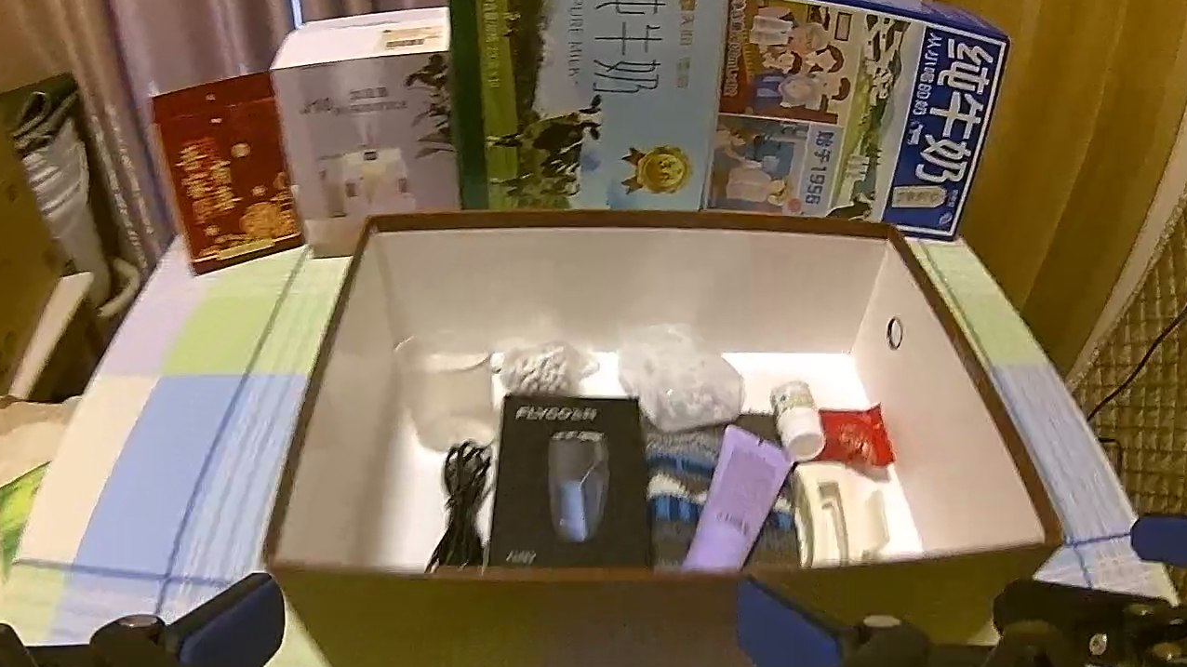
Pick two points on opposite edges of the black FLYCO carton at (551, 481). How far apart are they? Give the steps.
Physical span ≈ 7.6 cm
Opposite edges: (497, 481), (647, 483)
Apparent span = √((647 - 497)² + (483 - 481)²) = 150 px
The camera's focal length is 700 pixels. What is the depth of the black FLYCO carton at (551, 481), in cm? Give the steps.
Depth = focal length × physical span / apparent span = 700 × 7.6 / 150 = 35.5 cm
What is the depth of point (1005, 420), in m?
0.27
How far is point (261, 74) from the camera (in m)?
0.46
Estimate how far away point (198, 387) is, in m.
0.47
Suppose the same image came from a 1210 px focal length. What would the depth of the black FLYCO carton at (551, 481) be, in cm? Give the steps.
Depth = focal length × physical span / apparent span = 1210 × 7.6 / 150 = 61.3 cm
